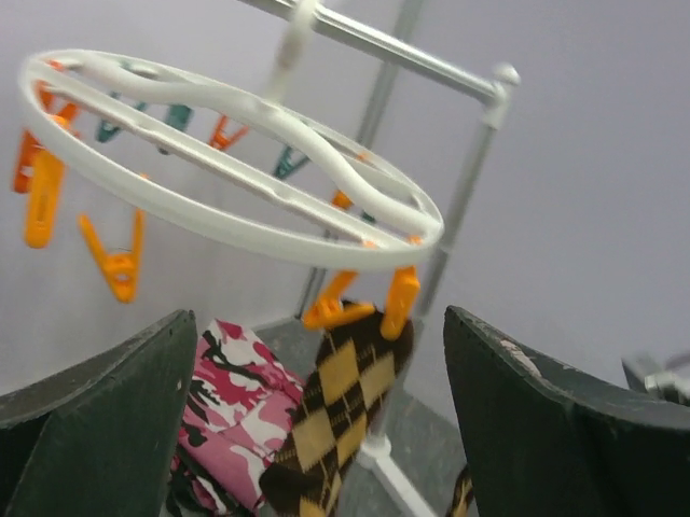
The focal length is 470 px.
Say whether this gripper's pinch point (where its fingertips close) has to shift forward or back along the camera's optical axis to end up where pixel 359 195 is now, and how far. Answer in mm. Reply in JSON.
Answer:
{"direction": "forward", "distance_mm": 166}

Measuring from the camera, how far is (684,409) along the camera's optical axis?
0.245ft

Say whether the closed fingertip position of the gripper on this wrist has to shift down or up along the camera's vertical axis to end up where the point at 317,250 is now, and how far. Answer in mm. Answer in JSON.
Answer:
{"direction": "up", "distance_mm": 23}

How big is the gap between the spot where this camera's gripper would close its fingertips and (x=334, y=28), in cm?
27.1

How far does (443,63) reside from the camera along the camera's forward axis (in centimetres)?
43.6

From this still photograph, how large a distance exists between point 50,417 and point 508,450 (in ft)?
0.281

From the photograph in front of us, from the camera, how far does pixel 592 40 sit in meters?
0.745

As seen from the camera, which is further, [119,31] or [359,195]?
[119,31]

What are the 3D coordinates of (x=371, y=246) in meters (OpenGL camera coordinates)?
(0.014, 0.007, -0.265)

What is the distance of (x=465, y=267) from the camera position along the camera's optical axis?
889 mm

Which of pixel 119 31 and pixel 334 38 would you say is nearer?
pixel 334 38

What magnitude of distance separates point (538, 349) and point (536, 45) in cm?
51.7

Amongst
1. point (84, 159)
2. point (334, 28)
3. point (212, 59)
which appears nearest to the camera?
point (84, 159)

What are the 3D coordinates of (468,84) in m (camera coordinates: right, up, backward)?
(0.123, 0.174, -0.472)

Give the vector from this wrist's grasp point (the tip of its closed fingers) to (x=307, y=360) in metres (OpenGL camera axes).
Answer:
(-0.066, -0.182, -0.767)

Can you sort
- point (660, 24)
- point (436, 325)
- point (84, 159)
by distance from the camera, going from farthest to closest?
point (436, 325) > point (660, 24) > point (84, 159)

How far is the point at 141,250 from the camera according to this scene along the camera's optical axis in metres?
0.675

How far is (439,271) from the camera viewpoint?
0.602 meters

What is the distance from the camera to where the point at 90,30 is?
0.497 metres

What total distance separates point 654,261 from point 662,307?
0.071 m

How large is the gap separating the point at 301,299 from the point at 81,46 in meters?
0.702

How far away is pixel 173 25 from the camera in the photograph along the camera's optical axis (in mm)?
569

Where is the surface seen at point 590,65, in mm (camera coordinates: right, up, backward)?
(386, 305, -748)

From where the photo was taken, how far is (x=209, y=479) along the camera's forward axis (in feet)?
1.793

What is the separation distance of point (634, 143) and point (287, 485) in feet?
2.297

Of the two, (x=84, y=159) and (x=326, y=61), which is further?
(x=326, y=61)

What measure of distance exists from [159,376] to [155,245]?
63.4 cm
